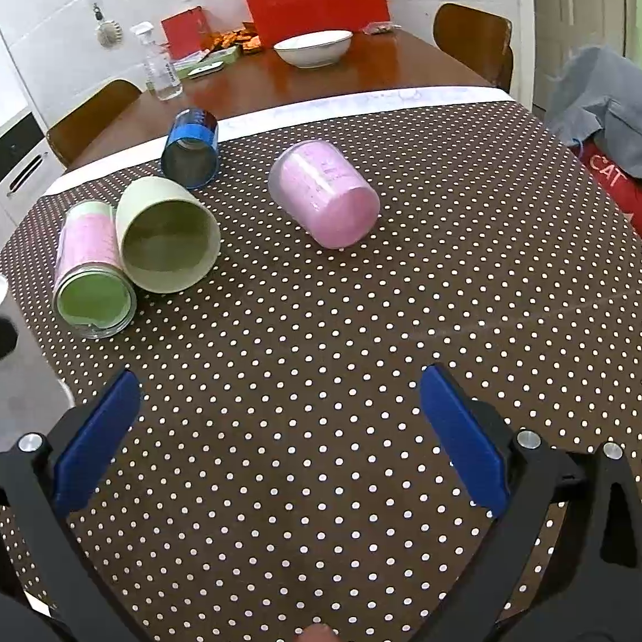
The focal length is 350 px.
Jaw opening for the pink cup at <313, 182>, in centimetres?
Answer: ~5.8 centimetres
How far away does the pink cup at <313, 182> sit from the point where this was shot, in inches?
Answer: ~9.4 inches
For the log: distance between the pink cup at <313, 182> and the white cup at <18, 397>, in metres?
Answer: ~0.225 metres
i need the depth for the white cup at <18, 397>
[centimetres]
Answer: ~12.4 centimetres
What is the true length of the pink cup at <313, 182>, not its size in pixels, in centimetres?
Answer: ~8.9 centimetres
